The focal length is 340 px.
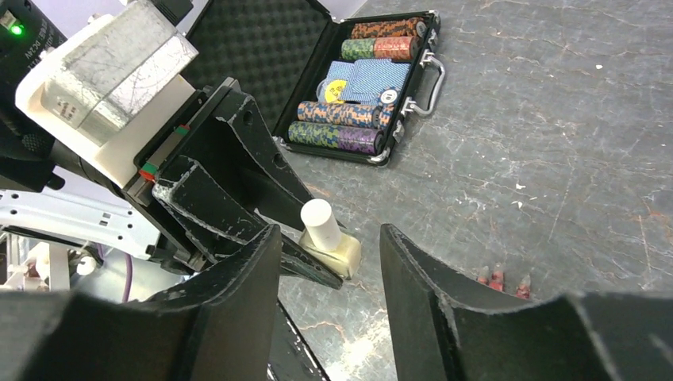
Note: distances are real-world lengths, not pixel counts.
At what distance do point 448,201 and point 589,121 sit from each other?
0.202 meters

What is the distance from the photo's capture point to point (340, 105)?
57.4 cm

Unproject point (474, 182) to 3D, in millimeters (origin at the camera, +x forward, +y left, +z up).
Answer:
(468, -191, 13)

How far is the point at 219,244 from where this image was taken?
0.198m

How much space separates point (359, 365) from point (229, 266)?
39.8cm

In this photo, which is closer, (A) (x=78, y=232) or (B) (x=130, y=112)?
(B) (x=130, y=112)

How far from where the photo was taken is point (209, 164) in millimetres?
175

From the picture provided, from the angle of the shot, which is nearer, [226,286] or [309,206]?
[226,286]

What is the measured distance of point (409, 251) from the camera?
0.352 ft

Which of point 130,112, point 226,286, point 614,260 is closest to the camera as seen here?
point 226,286

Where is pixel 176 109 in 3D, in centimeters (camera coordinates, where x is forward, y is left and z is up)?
(16.5, 7.6, 4.0)

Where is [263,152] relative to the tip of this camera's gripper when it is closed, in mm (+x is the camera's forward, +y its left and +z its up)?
(36, 37, 38)

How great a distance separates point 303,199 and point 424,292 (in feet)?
0.442

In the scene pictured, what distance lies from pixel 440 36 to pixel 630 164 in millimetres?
357

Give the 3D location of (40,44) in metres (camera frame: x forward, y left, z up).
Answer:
(0.154, 0.133, 0.067)

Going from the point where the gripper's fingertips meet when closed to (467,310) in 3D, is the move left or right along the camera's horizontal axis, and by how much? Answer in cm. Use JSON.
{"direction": "right", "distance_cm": 2.2}

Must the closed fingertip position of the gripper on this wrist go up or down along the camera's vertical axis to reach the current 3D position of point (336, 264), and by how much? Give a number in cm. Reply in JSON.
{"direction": "down", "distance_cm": 2.6}

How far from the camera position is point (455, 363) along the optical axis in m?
0.061

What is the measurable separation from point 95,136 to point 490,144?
0.475 m

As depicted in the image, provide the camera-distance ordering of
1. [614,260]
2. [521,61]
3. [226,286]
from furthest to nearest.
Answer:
[521,61], [614,260], [226,286]

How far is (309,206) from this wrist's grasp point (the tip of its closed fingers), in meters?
0.026

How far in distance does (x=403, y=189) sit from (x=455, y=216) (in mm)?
87

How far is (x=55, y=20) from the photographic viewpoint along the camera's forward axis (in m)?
0.514

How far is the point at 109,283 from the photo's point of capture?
27.95 inches

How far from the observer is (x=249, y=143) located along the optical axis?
176 millimetres

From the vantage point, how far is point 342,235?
0.197m
